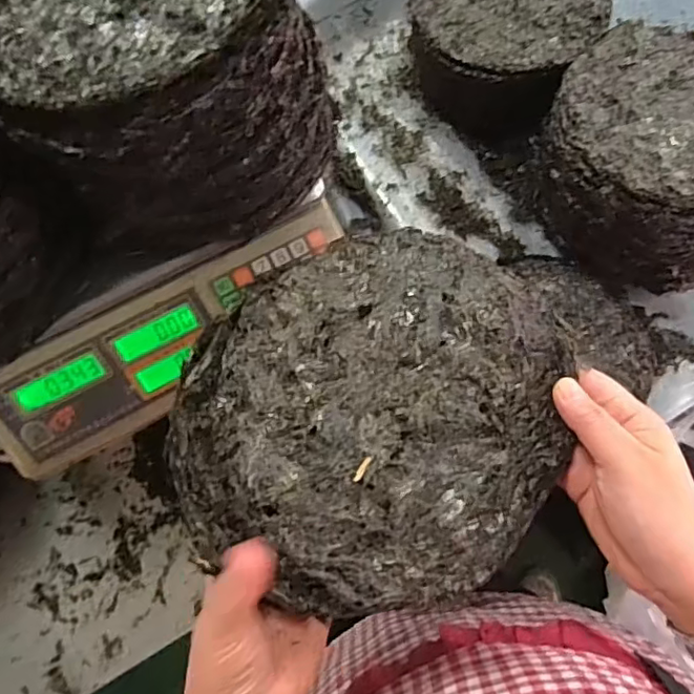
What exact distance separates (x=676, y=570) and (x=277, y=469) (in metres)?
0.205

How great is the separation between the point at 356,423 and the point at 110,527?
47.7 cm

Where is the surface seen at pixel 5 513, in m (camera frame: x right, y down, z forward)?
(-0.363, 0.176, 0.717)

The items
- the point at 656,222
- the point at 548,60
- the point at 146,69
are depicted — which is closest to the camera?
the point at 146,69

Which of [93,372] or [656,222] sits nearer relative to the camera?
[656,222]

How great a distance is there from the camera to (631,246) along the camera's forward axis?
496 millimetres

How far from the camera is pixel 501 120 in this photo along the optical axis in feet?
1.962

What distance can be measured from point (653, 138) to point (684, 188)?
0.053 m

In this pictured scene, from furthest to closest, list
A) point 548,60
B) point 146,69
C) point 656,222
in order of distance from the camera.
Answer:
point 548,60 → point 656,222 → point 146,69

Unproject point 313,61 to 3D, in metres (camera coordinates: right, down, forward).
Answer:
(-0.023, -0.205, 0.418)

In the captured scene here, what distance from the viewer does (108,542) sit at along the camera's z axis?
2.275 ft

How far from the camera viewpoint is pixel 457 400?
33.9 centimetres

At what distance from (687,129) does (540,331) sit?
27.0cm

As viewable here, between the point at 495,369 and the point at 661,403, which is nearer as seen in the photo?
the point at 495,369

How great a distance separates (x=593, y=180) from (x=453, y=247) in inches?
7.45

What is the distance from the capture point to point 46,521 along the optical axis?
0.710 m

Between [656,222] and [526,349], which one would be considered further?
[656,222]

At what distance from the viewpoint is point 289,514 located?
1.040 feet

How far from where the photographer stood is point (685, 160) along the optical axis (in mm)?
457

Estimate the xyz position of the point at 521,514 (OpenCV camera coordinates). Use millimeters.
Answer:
(100, 94, 342)

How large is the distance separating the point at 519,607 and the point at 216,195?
0.485 meters

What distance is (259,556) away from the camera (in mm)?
296

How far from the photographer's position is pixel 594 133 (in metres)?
0.471
